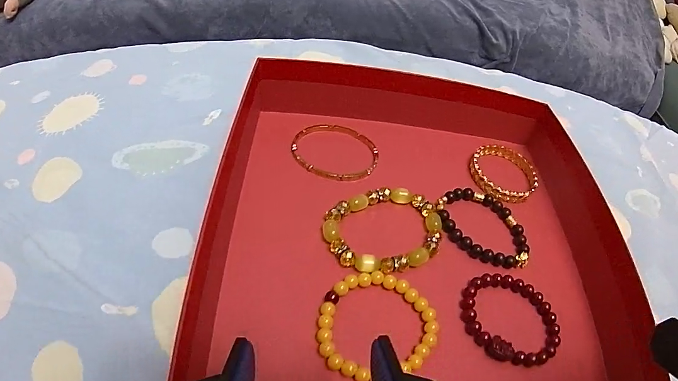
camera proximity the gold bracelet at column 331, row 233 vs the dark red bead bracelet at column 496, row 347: the dark red bead bracelet
